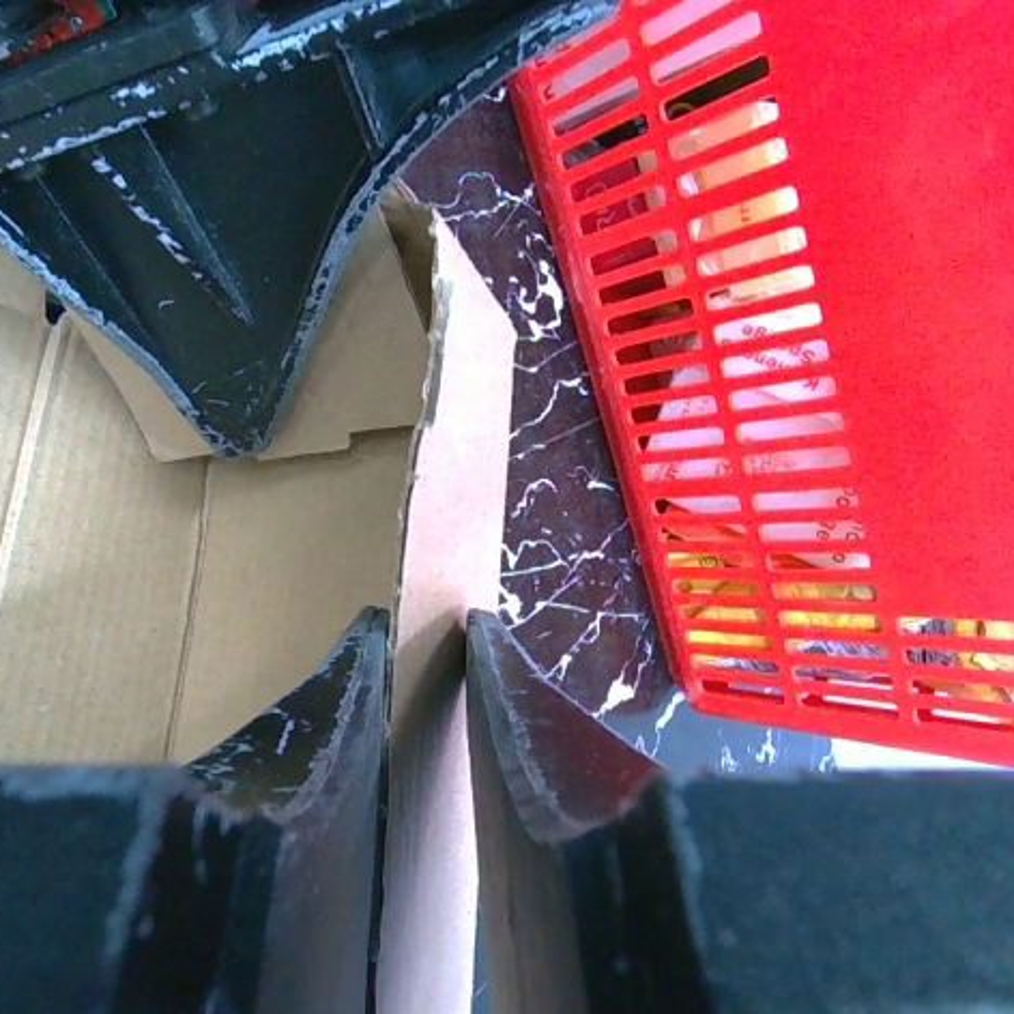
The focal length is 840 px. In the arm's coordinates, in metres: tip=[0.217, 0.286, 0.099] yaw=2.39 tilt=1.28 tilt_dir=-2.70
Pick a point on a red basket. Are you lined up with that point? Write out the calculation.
Red basket: pixel (834, 213)
Going straight down, the gripper lands at: (153, 659)
Error right in the image ≈ 0.189 m
Error up in the image ≈ 0.166 m
Image right, in the arm's axes = (cos(yaw), sin(yaw)) = (cos(2.39), sin(2.39)) = (-0.731, 0.683)
Image up, in the arm's axes = (-sin(yaw), cos(yaw)) = (-0.683, -0.731)
Move = error right · image right + error up · image up = 0.189 · (-0.731, 0.683) + 0.166 · (-0.683, -0.731) = (-0.252, 0.008) m
Target = tip + move = (0.217, 0.286) + (-0.252, 0.008) = (-0.035, 0.294) m
Length of the move = √((-0.252)² + 0.008²) = 0.252 m
Lined up (within 0.02 m)? 0.252 ≥ 0.02, so no
